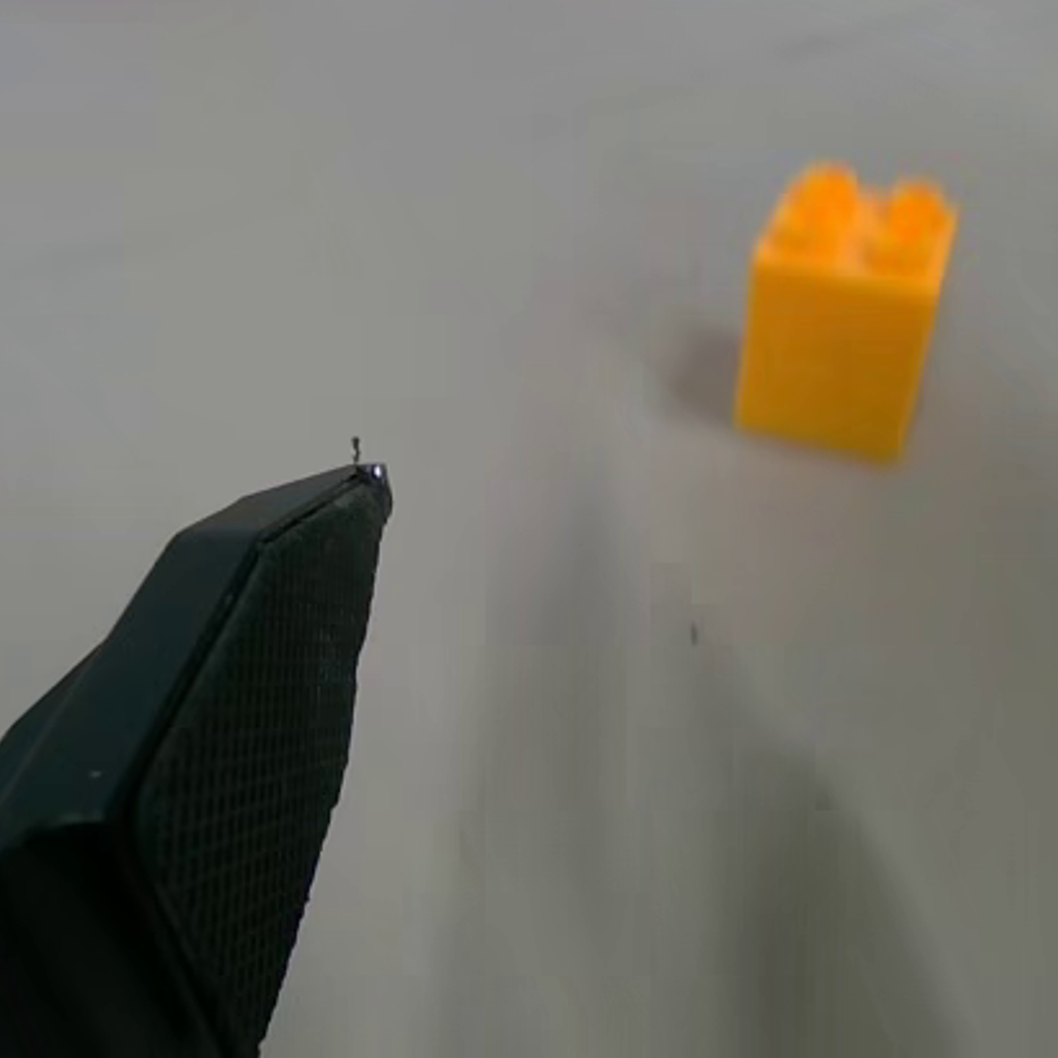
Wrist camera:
Longest visible extent of the yellow-orange cube at pixel x=847, y=259 (cm)? 4.8
Measure the width of the yellow-orange cube at pixel x=847, y=259 from the image. Give it in cm. 3.1
Tell me the distance between the camera and the yellow-orange cube at pixel x=847, y=259. Give it in cm. 17.7
